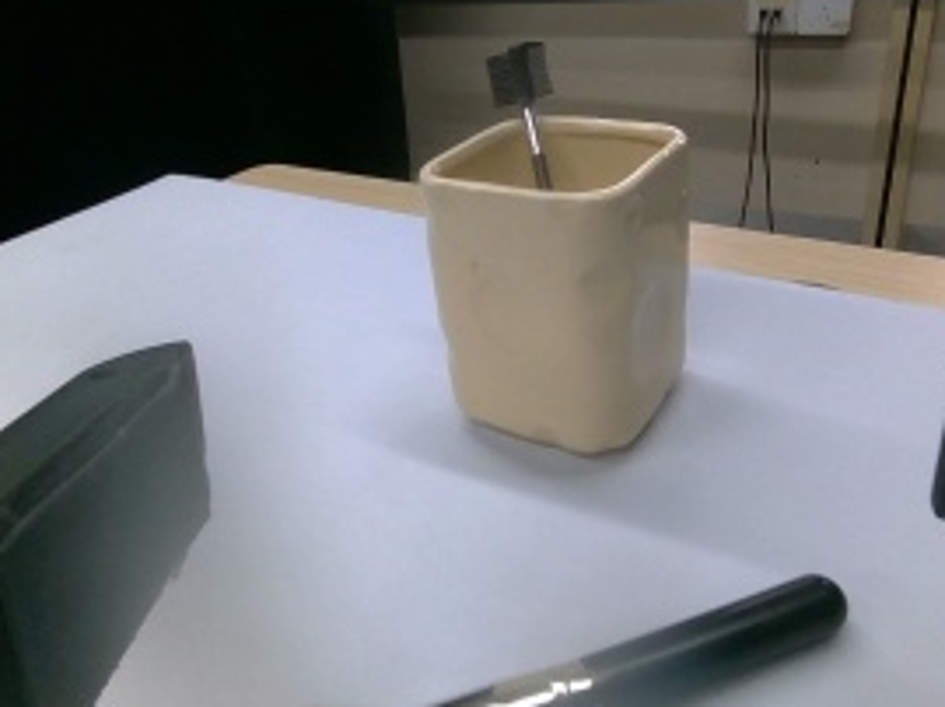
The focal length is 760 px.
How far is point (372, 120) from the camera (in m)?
1.438
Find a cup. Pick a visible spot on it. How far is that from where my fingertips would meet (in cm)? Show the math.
Where the fingertips would meet: pixel (559, 360), depth ≈ 11.2 cm
Cup: pixel (558, 260), depth ≈ 24.7 cm
Ahead = object depth - fingertip depth = 24.7 - 11.2 = 13.5 cm
Right of the fingertips ≈ 1.0 cm
Down from the fingertips ≈ -2.5 cm
Distance = √(ahead² + right² + down²) = √(13.5² + 1.0² + (-2.5)²) = 13.8 cm
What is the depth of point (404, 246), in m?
0.489
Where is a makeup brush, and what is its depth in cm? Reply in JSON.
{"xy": [589, 694], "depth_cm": 19.4}
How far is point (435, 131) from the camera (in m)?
1.810
